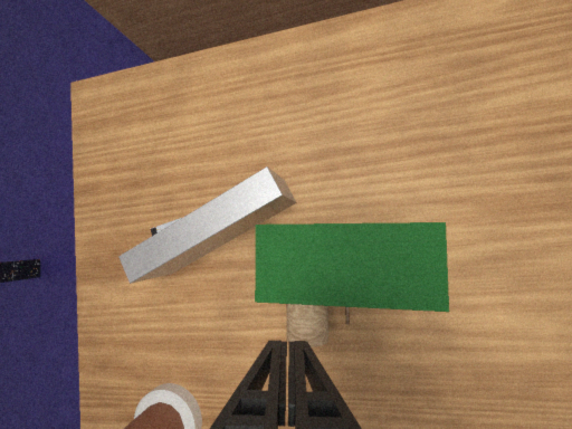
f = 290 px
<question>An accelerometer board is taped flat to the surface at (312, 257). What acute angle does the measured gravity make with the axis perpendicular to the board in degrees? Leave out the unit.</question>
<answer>0</answer>
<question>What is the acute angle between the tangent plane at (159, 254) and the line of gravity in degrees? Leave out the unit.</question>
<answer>90</answer>
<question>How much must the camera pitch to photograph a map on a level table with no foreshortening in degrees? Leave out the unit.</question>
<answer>13</answer>
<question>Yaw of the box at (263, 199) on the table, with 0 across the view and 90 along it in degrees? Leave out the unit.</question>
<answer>28</answer>
